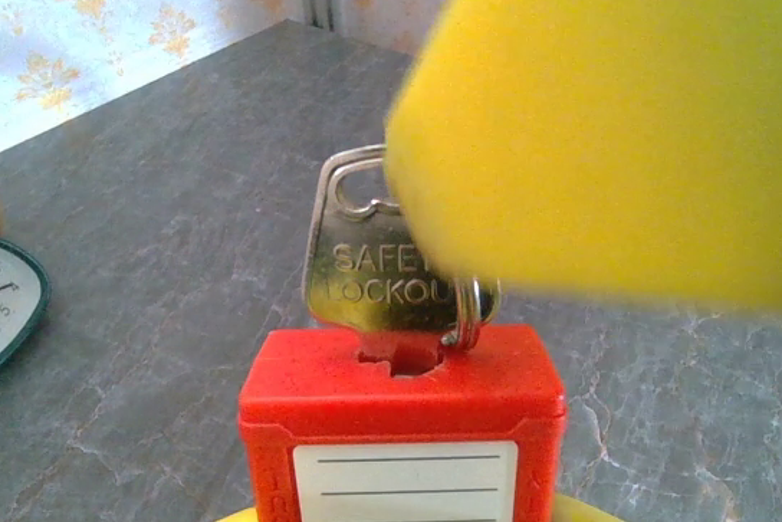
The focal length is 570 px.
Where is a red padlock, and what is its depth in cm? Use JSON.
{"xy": [406, 488], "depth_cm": 6.8}
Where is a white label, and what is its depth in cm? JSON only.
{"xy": [406, 521], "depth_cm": 6.9}
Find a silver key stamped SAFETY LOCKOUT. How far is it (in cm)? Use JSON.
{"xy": [368, 279], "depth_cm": 6.9}
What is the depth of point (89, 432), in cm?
31.3
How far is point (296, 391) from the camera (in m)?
0.07
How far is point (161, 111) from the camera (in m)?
0.55
